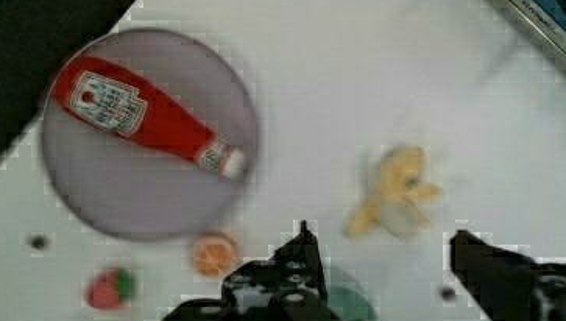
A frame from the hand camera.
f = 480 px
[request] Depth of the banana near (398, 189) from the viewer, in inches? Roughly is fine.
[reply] Its depth is about 23 in.
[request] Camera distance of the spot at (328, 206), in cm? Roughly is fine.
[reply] 58 cm, roughly.
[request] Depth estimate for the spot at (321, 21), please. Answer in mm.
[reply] Somewhere near 589 mm.
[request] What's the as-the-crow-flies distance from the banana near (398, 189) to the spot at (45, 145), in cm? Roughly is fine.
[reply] approx 42 cm
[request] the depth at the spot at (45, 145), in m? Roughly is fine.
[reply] Around 0.58 m.
